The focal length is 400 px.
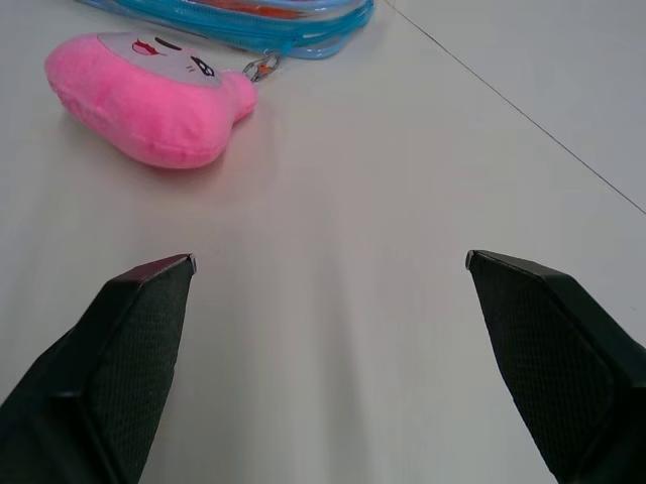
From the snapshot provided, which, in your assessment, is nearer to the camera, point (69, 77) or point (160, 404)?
point (160, 404)

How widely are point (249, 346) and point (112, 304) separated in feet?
0.394

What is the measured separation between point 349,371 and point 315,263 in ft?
0.189

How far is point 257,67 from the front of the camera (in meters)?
0.276

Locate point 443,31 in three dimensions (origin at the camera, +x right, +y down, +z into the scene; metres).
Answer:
(0.111, -0.180, 0.341)

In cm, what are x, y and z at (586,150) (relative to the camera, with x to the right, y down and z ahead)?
(19.4, -6.4, 28.0)

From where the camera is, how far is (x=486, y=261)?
0.310 feet

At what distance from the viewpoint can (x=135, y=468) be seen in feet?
0.223

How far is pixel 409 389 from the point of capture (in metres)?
0.175

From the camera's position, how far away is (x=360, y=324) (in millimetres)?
193

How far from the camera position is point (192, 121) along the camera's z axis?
0.183m

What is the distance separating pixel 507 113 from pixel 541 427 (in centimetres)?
27.6

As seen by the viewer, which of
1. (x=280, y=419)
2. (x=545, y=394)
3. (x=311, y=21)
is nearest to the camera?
(x=545, y=394)

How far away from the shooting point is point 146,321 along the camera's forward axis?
7.2cm

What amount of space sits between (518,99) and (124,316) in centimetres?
32.7

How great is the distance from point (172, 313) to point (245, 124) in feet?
0.633

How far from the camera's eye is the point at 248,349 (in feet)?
0.593

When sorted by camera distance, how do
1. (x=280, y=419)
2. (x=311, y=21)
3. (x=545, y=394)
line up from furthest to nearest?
(x=311, y=21) > (x=280, y=419) > (x=545, y=394)

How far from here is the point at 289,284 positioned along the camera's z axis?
7.94 inches

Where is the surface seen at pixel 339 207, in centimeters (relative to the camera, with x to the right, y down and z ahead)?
(1.4, -1.9, 23.0)

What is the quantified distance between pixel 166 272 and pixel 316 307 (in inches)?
4.70

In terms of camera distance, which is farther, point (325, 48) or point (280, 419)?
point (325, 48)
